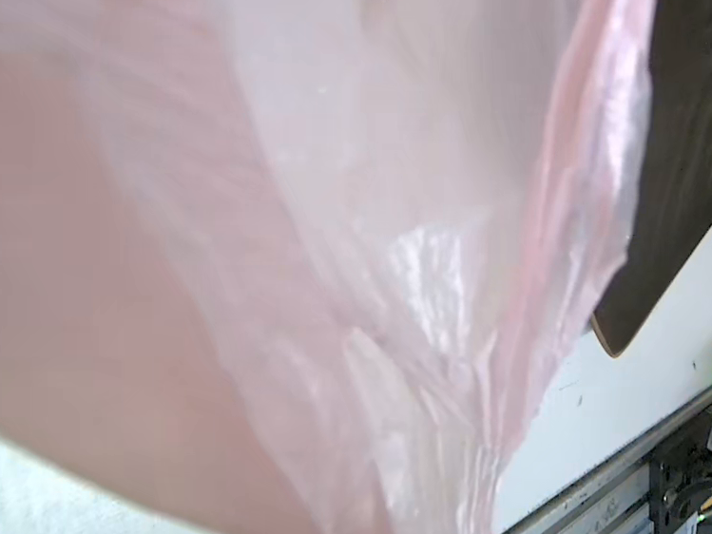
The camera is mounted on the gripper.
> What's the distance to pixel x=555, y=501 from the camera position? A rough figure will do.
379 mm
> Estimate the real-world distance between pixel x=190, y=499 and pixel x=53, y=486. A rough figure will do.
42 mm
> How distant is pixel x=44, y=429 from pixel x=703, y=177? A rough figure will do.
376 mm
